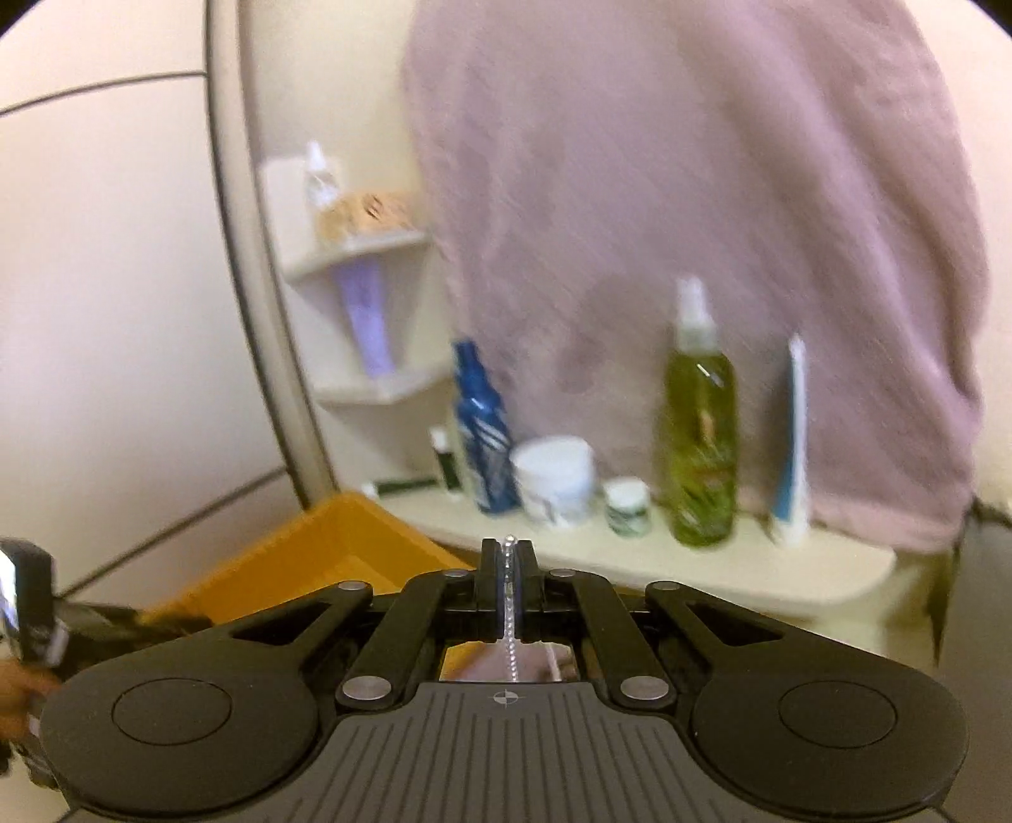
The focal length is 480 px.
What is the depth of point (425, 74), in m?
0.332
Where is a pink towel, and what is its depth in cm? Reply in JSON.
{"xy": [778, 149], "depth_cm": 21.4}
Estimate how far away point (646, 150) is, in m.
0.266
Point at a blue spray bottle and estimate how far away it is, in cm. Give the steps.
Pixel: (486, 441)
Edge pixels: (464, 339), (502, 512)
Apparent size = √((502 − 464)² + (512 − 339)²) = 177 px
Real size ≈ 15.3 cm
Depth = focal length × real size ÷ apparent size = 480 × 15.3 ÷ 177 = 41.5 cm
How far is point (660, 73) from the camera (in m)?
0.233
